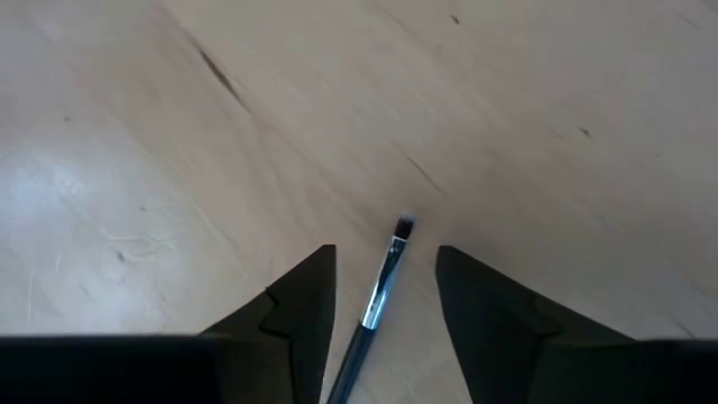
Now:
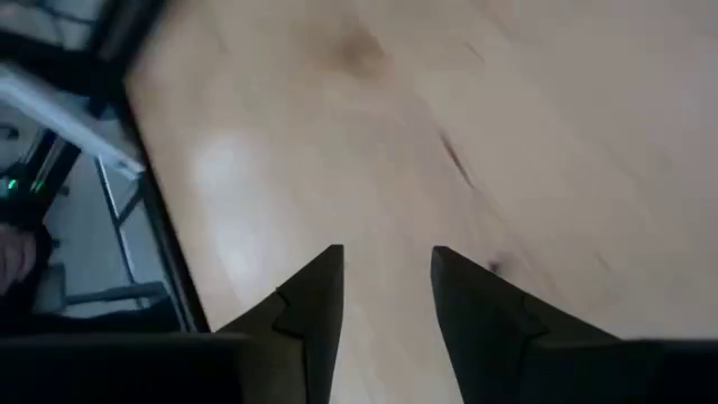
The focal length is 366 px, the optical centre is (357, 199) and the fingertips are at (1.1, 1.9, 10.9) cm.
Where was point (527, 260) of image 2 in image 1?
[338, 198]
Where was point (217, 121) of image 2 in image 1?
out of view
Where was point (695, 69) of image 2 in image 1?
out of view
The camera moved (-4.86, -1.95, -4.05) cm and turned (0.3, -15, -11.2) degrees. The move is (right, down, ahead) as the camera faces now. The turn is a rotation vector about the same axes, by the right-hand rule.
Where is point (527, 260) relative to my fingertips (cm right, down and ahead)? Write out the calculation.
In image 1: (338, 198)
Lens distortion: small
With the camera's turn undone = (338, 198) rotated by (-0.3, 15, 11.2) degrees = (435, 206)
Parallax in x = 435 - 527 = -92 px
Pixels from centre = 435 - 357 = 78 px
Depth = (focal length × move right - pixels from centre × move ahead) / parallax = (366 × (-4.86) - 78 × (-4.05)) / (-92) = (-1778.76 - (-315.9)) / (-92) = -1462.86 / (-92) = 15.9 cm
Right of the camera = (x - centre x) × depth / focal length = (527 - 357) × 15.9 / 366 = 7.4 cm
Down from the camera = (y - centre y) × depth / focal length = (260 - 199) × 15.9 / 366 = 2.6 cm
From the fingertips = (right, down, depth) - fingertips = (7.4, 2.6, 15.9) - (1.1, 1.9, 10.9) = (6.3, 0.7, 5.0) cm
Between the fingers? no
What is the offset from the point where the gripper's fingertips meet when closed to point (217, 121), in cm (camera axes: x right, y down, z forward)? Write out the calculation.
In image 1: out of view, so can't triangulate
Estimated depth ≈ 28.2 cm
Right of the camera = (x - centre x) × depth / focal length = (217 - 357) × 28.2 / 366 = -10.8 cm
Down from the camera = (y - centre y) × depth / focal length = (121 - 199) × 28.2 / 366 = -6.0 cm
From the fingertips = (right, down, depth) - fingertips = (-10.8, -6.0, 28.2) - (1.1, 1.9, 10.9) = (-11.9, -7.9, 17.3) cm
Between the fingers? no
